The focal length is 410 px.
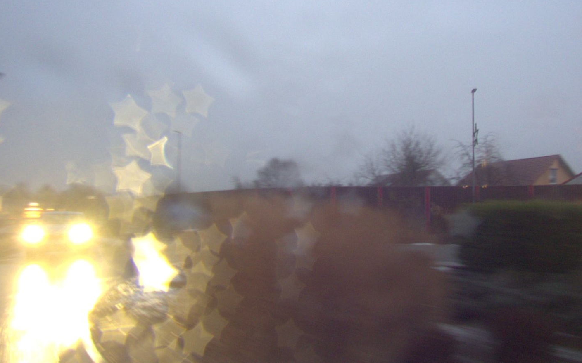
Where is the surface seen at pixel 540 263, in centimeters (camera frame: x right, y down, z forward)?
(325, 104, 511)

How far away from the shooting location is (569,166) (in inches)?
2241

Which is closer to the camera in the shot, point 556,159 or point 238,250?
point 238,250

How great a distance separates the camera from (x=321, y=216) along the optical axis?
3.65 metres

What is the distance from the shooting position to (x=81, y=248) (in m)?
15.3

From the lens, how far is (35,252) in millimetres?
14843

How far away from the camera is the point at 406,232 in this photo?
3.76 meters

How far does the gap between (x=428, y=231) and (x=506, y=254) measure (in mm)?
2222

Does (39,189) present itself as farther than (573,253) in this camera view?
Yes

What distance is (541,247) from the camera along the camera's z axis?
5.06m

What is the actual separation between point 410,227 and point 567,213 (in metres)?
2.64

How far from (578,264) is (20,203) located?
8175 centimetres

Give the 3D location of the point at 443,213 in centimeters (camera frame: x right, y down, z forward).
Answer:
(916, 188, 2393)

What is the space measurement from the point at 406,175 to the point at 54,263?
148 ft

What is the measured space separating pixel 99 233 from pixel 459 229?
26114mm

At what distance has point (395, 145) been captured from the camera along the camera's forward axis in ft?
175

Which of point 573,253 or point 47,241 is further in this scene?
point 47,241

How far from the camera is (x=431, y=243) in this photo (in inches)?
146

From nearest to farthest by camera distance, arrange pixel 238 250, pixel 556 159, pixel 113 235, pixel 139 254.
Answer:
1. pixel 139 254
2. pixel 113 235
3. pixel 238 250
4. pixel 556 159

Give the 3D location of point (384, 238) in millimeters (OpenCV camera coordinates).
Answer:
(846, 494, 3634)

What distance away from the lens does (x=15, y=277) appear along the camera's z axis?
389 inches

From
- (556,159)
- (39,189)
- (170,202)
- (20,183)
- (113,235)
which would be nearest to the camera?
(113,235)

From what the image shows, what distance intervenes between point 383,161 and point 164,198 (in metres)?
29.3
